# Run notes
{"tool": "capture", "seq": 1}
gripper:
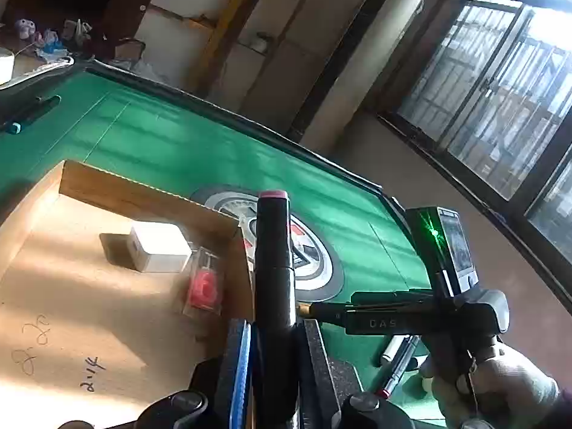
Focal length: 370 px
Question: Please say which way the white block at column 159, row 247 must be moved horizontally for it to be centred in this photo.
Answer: right

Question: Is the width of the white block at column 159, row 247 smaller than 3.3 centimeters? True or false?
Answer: false

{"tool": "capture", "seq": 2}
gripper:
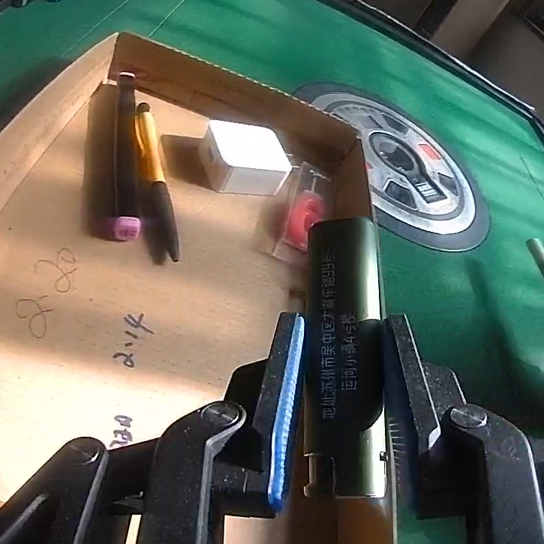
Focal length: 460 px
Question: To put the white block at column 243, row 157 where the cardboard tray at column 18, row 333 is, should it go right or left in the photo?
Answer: left

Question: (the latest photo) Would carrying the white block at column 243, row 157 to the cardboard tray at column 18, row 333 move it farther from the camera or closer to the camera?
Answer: closer

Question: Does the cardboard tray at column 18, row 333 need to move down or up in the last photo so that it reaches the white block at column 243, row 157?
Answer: up

